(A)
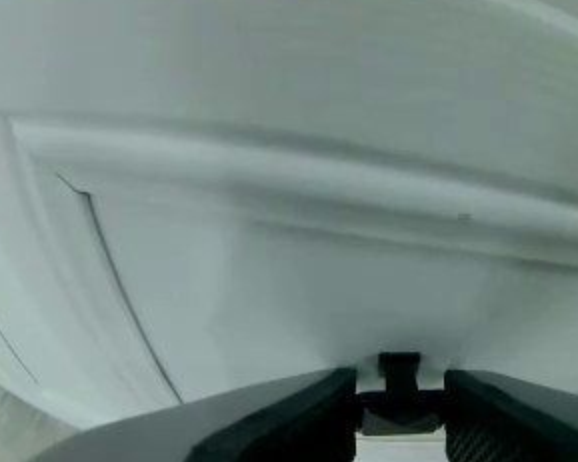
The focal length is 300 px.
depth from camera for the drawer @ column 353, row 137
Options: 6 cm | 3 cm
6 cm
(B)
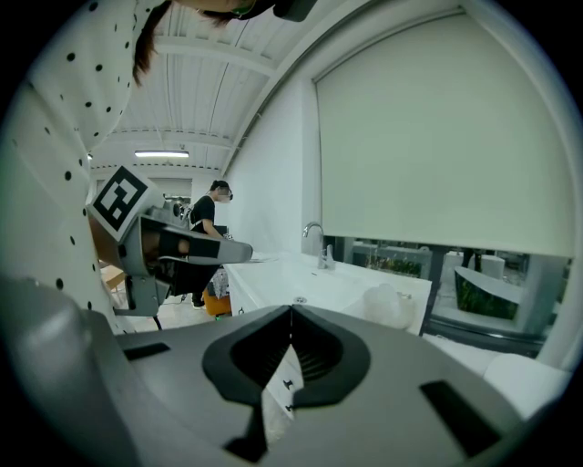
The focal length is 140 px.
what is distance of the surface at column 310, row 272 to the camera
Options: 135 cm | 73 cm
73 cm
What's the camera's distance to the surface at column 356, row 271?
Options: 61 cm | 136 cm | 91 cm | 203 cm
61 cm
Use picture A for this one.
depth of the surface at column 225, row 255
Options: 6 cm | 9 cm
9 cm
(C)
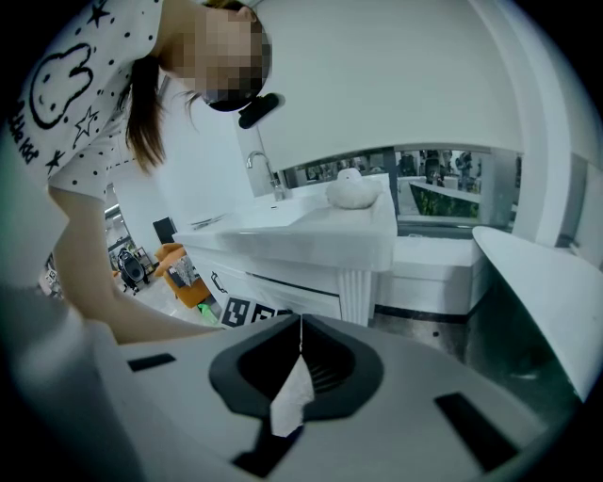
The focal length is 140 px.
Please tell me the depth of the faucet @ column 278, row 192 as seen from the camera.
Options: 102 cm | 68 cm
68 cm
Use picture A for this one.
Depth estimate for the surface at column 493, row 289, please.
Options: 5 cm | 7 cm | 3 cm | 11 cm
7 cm
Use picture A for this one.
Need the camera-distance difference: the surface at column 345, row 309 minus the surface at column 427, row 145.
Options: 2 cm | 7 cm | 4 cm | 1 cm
4 cm
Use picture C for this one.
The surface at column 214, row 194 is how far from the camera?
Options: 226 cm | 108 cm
108 cm
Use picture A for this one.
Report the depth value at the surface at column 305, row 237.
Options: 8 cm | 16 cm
8 cm
